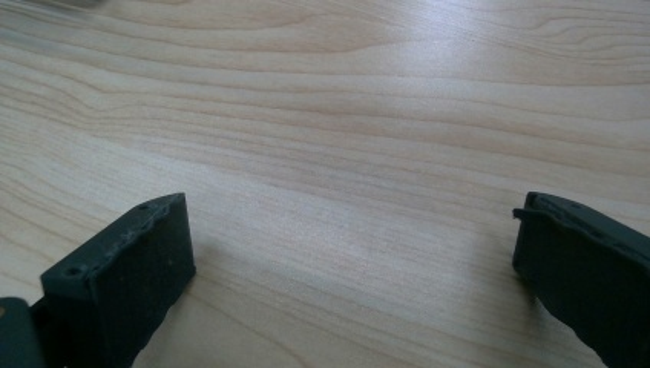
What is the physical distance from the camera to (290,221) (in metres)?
0.102

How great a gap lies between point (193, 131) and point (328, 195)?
2.12 inches

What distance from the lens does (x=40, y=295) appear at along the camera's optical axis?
0.091m

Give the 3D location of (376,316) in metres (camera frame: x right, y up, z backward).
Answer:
(0.014, -0.036, -0.090)

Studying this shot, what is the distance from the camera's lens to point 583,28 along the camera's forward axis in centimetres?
14.0

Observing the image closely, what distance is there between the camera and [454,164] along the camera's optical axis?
4.36 inches

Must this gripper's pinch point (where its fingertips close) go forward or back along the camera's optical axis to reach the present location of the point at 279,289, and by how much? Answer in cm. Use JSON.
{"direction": "back", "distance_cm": 1.9}

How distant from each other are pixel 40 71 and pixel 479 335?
0.591 ft

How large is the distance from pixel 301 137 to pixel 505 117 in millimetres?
74

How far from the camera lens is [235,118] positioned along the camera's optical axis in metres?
0.120

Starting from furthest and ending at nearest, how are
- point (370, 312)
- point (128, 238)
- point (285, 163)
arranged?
point (285, 163) → point (370, 312) → point (128, 238)

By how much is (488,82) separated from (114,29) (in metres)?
0.156

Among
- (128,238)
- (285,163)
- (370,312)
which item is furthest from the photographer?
(285,163)

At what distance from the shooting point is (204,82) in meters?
0.128

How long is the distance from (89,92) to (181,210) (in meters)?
0.084

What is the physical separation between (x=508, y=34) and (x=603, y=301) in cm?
11.7

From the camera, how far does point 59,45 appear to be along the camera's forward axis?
137 mm

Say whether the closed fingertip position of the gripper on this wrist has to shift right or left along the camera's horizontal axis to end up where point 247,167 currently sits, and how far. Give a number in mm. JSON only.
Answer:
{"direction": "left", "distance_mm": 34}

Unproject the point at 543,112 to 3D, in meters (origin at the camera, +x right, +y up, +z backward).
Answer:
(0.080, 0.026, -0.120)

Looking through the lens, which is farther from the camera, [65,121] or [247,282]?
[65,121]

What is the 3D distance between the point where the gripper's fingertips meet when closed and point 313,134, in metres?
0.029

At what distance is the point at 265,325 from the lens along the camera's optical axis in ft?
0.291

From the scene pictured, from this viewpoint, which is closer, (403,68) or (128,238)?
(128,238)

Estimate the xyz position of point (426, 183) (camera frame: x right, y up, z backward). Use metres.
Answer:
(0.033, 0.001, -0.108)

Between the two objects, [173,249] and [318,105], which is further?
[318,105]

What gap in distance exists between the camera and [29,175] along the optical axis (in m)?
0.110

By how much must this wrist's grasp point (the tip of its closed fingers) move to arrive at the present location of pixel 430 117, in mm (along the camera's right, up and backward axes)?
(29, 33, -7)
